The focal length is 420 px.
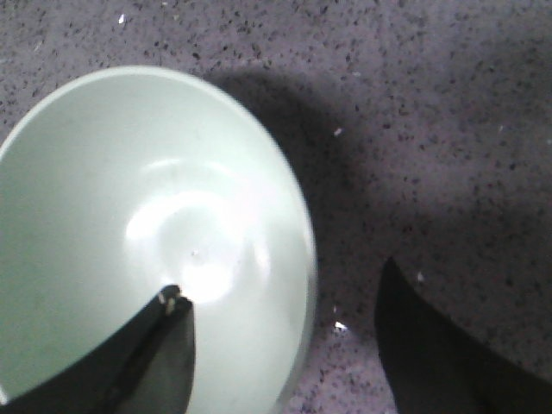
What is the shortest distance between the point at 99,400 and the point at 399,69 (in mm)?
146

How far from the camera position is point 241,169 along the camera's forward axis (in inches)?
6.79

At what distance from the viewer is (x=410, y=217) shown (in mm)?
159

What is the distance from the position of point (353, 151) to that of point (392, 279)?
0.219ft

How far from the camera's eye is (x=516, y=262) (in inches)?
5.81

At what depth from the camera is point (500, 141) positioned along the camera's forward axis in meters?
0.151

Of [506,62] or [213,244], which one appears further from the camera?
[213,244]

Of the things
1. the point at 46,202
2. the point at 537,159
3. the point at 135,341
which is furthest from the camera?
the point at 46,202

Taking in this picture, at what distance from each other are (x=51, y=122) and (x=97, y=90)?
23 millimetres

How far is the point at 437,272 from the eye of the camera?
0.509 feet

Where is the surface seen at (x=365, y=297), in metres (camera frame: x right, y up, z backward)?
(0.033, -0.038, -0.163)

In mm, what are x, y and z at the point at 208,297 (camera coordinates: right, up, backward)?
(-31, -43, -183)

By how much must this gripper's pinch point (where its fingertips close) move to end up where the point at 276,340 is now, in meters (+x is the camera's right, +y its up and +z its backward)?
(-0.002, -0.025, -0.051)

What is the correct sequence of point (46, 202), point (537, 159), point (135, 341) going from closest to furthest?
point (135, 341) → point (537, 159) → point (46, 202)

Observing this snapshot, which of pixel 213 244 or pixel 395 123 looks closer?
pixel 395 123

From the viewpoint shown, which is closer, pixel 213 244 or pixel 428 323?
pixel 428 323

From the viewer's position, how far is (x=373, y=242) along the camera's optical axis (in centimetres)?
16.3

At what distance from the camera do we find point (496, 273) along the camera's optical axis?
149mm

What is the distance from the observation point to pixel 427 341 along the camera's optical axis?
8.1 cm

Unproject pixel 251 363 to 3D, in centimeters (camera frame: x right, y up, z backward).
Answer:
(-1.1, -6.6, -16.8)

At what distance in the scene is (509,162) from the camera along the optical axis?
0.150 meters

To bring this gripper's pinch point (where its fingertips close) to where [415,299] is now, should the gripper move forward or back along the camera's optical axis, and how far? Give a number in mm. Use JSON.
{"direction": "back", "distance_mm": 19}

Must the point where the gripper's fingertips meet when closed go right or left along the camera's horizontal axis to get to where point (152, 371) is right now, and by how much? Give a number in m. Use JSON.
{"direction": "left", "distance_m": 0.026}

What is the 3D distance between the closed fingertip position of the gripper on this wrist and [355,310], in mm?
56

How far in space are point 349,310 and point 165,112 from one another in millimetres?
102

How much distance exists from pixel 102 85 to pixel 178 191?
60mm

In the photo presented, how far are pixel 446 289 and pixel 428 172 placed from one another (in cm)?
4.3
